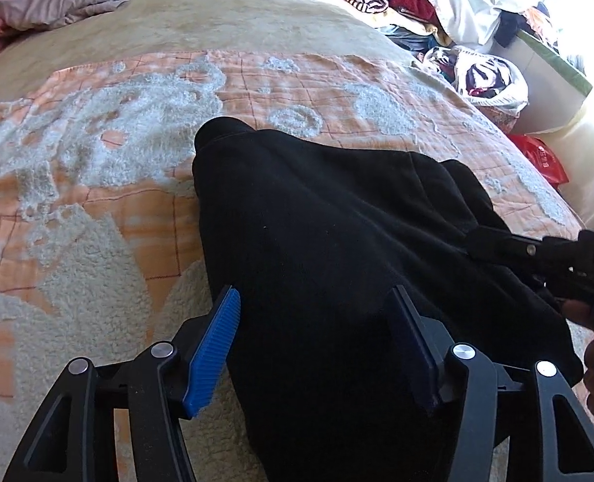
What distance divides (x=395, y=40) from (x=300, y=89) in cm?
130.4

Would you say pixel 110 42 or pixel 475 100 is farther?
pixel 475 100

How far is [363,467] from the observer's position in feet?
0.30

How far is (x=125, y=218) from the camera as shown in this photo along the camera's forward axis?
0.20m

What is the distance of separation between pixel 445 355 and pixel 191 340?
0.07 m

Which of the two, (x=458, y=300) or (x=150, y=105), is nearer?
(x=458, y=300)

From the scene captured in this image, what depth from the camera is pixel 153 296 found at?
172mm

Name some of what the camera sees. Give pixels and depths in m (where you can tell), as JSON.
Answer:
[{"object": "white bag", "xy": [488, 73], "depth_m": 1.031}, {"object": "crumpled mauve garment", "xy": [62, 0]}, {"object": "red bag", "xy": [542, 151], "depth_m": 1.029}, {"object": "black garment", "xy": [336, 250], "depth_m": 0.146}]

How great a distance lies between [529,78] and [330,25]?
1.34 m

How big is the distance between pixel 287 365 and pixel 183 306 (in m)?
0.09

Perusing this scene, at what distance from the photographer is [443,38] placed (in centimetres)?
123.7

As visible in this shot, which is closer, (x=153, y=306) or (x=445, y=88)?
(x=153, y=306)

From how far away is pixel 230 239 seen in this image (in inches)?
6.07

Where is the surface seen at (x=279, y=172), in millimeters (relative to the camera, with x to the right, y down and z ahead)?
(-11, -42, 181)

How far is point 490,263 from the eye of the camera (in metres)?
0.14

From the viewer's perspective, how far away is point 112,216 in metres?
0.20

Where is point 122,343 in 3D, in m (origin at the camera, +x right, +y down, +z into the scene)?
(-0.104, 0.063, 0.150)

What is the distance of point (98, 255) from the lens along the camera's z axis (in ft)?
0.58
